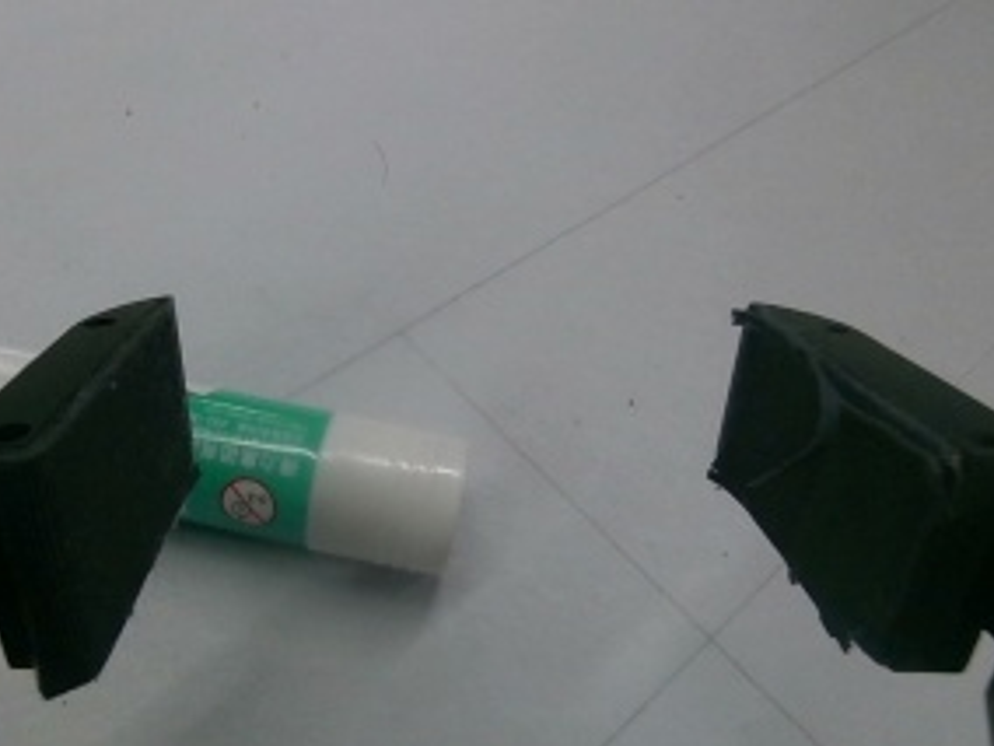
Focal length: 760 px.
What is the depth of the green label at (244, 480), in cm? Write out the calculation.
Real size ≈ 2.3 cm
Edges: (235, 529), (261, 401)
Size in pixels = √((261 - 235)² + (529 - 401)²) = 131 px
Depth = focal length × real size / size in pixels = 760 × 2.3 / 131 = 13.3 cm
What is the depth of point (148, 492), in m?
0.098
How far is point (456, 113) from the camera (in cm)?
22.6
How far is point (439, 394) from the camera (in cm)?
17.0
